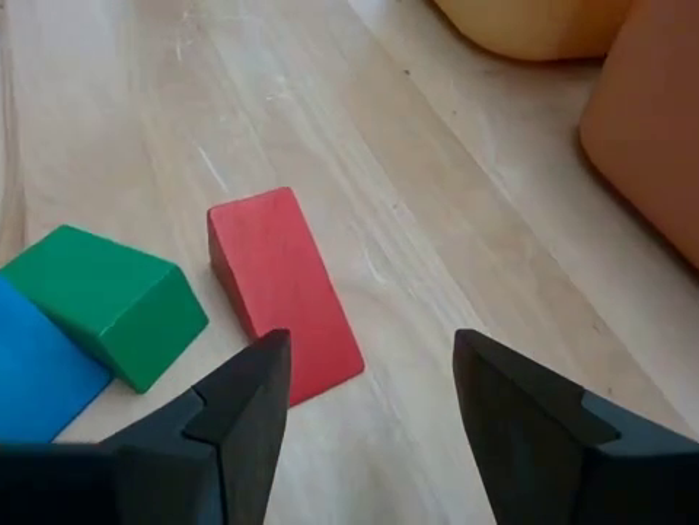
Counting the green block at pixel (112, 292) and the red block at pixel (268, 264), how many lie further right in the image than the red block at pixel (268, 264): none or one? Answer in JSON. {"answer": "none"}
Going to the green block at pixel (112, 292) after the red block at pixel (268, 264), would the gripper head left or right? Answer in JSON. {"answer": "left"}
